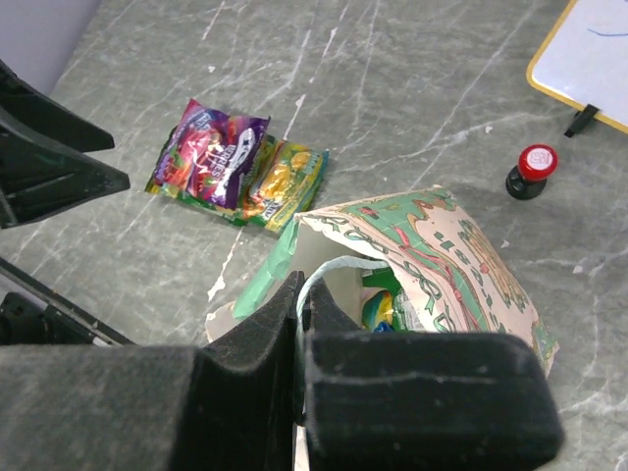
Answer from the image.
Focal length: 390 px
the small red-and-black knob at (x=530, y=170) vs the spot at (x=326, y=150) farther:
spot at (x=326, y=150)
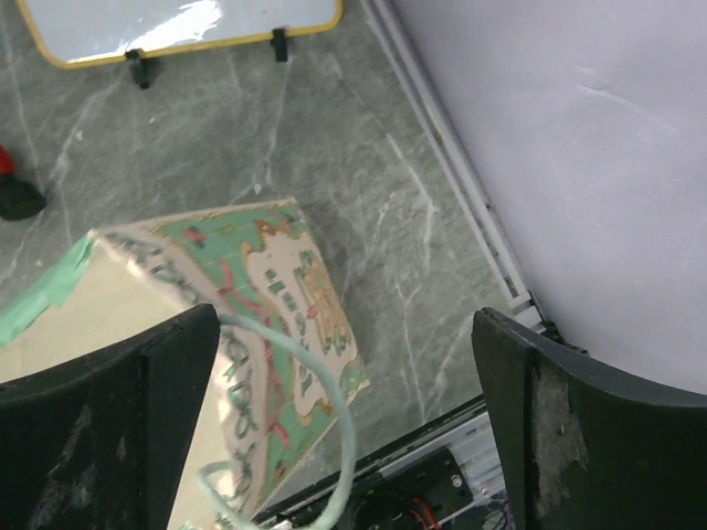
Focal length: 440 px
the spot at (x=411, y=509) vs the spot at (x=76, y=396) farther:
spot at (x=411, y=509)
